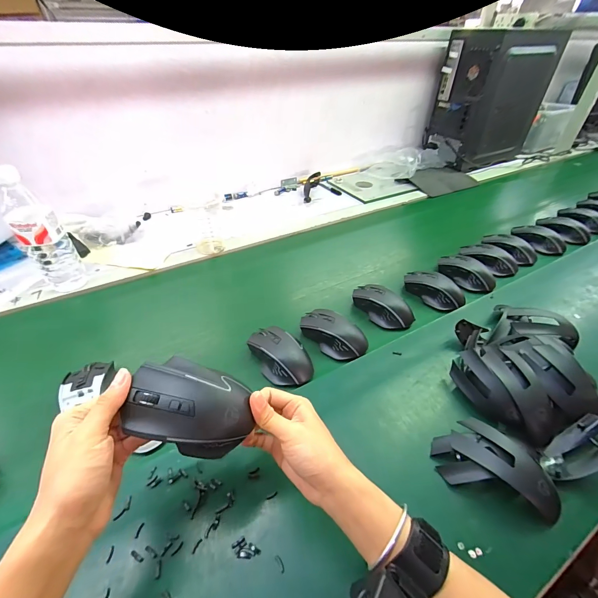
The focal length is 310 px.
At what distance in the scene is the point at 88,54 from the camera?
0.613 meters

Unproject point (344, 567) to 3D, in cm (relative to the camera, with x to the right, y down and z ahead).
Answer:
(4.3, 25.1, 29.0)

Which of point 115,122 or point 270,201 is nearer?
point 115,122

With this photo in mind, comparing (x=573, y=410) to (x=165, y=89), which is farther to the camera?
(x=165, y=89)

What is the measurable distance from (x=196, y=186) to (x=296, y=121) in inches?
14.16

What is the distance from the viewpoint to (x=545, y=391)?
388mm

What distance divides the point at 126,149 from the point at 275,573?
2.865 feet

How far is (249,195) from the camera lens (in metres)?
0.964

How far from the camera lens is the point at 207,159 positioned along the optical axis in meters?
0.857

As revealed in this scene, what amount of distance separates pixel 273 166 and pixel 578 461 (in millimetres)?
950

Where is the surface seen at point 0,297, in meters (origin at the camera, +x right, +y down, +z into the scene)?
(-0.578, -0.003, 0.600)

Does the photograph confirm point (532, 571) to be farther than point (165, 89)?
No

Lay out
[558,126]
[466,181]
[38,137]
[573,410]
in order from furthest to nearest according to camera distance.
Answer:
[558,126], [466,181], [38,137], [573,410]

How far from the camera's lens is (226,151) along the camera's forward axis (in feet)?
2.853

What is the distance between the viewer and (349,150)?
1.108 m

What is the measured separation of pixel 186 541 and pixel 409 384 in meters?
0.327

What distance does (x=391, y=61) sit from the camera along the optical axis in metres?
0.977

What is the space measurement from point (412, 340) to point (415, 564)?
31.5 cm

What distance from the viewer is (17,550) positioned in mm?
203

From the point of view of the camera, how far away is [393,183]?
103.5 cm

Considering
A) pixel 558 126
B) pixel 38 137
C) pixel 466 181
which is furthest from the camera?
pixel 558 126

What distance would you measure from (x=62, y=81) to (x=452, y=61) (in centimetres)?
108.2

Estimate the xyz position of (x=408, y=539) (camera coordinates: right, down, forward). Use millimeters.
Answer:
(88, 195, 251)
